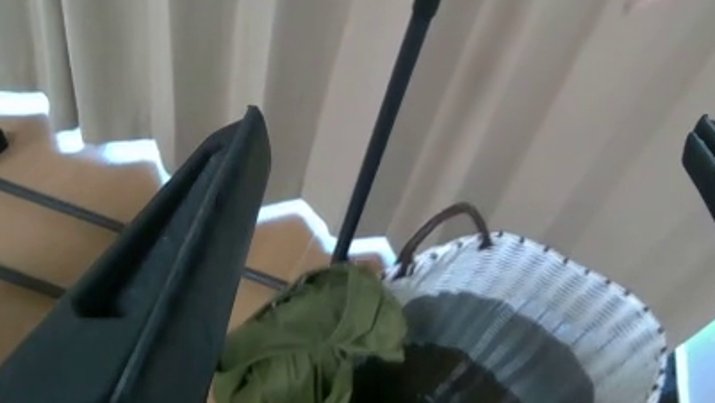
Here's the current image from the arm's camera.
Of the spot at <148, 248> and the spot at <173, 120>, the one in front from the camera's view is the spot at <148, 248>.
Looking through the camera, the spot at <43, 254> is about 42.3 in away.
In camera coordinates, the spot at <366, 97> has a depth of 39.4 in.
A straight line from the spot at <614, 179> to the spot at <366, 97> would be 18.4 in long.
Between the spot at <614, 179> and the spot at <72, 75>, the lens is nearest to the spot at <614, 179>.
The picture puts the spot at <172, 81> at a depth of 41.9 in.
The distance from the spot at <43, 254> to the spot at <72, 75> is 13.4 in.
